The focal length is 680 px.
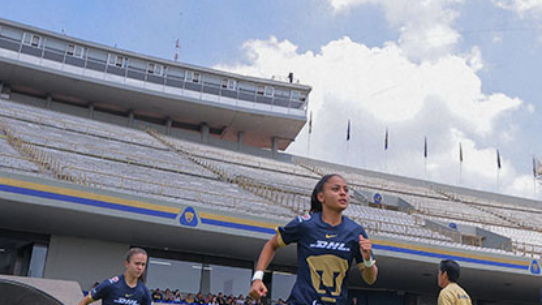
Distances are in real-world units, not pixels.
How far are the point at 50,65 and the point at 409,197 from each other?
25.1 m

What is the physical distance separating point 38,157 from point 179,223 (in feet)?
26.0

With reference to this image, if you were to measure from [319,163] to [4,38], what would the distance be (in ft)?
75.0

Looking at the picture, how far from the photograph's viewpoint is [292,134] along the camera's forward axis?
54557mm

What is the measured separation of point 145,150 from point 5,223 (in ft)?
39.8

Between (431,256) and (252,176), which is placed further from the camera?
(252,176)

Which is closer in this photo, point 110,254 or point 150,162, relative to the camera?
point 110,254

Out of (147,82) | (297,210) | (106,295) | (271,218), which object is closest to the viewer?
(106,295)

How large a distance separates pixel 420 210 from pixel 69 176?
2126 centimetres

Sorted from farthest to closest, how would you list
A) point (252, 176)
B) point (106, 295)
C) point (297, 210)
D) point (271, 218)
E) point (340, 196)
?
point (252, 176) → point (297, 210) → point (271, 218) → point (106, 295) → point (340, 196)

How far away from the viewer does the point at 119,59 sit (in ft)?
161

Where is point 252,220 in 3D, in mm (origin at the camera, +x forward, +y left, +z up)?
(26679, 583, -2610)

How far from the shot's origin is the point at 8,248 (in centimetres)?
3051

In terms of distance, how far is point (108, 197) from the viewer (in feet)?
83.3

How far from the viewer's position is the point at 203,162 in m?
40.9

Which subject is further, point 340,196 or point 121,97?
point 121,97

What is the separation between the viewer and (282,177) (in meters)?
41.7

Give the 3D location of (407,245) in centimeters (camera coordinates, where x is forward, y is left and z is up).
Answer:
(2797, -575, -392)

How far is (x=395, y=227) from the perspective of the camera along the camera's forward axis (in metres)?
33.0

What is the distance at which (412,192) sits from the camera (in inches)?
1896

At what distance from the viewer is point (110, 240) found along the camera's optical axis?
29434mm

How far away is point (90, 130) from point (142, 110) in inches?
421

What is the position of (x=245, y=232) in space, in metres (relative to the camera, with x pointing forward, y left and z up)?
(26.39, 0.82, -3.02)
